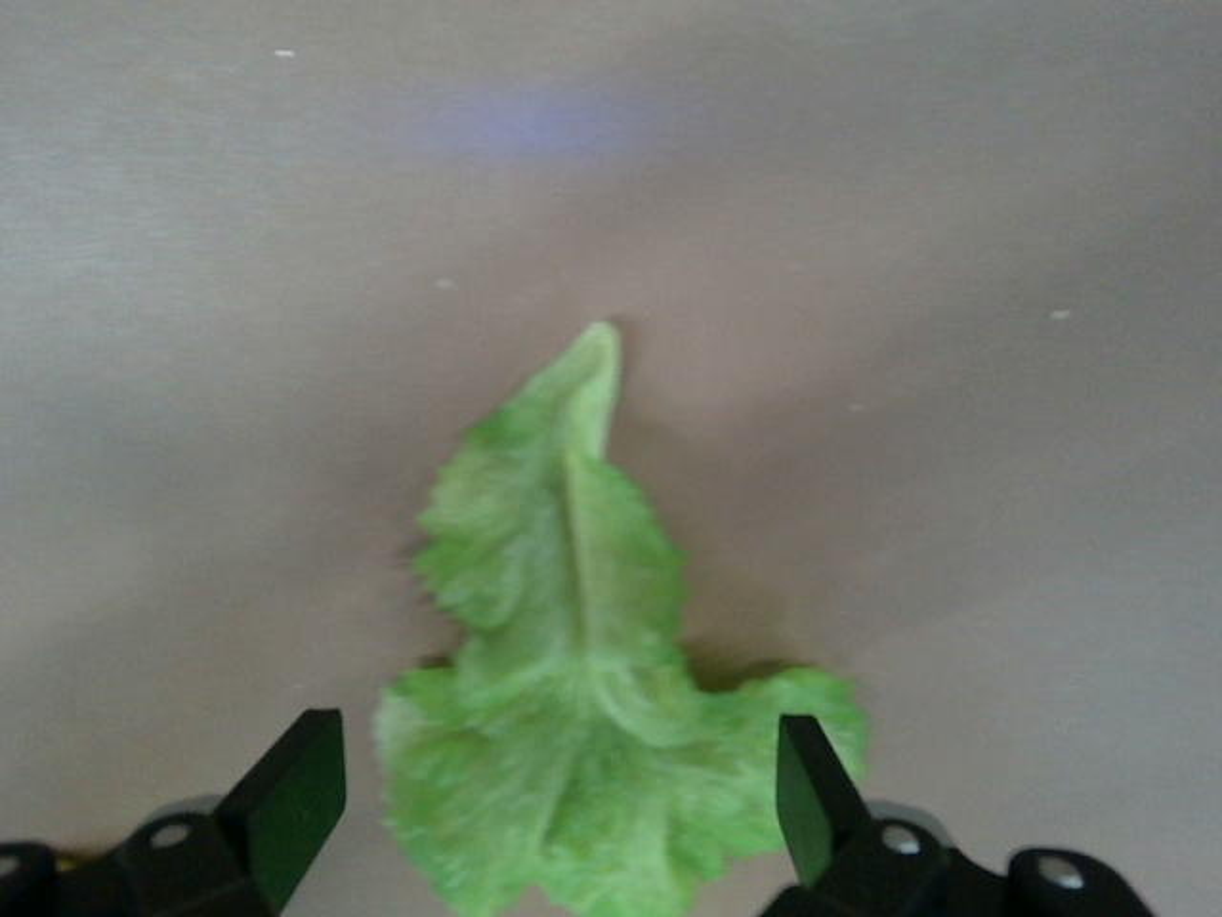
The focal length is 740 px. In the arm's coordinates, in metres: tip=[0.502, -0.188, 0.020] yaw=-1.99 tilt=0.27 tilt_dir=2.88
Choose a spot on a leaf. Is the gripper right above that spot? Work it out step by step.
Leaf: pixel (562, 763)
Where the gripper would land: (567, 696)
Offset right in the picture ≈ -0.002 m
Offset up in the picture ≈ -0.021 m
Picture right, in the arm's axes = (cos(yaw), sin(yaw)) = (cos(-1.99), sin(-1.99)) = (-0.407, -0.913)
Picture up, in the arm's axes = (-sin(yaw), cos(yaw)) = (0.913, -0.407)
Move = offset right · picture right + offset up · picture up = -0.002 · (-0.407, -0.913) + (-0.021) · (0.913, -0.407) = (-0.018, 0.010) m
Target = tip + move = (0.502, -0.188) + (-0.018, 0.010) = (0.484, -0.178) m
Distance to move = √((-0.018)² + 0.010²) = 0.021 m
Lined up (within 0.02 m)? 0.021 ≥ 0.02, so no
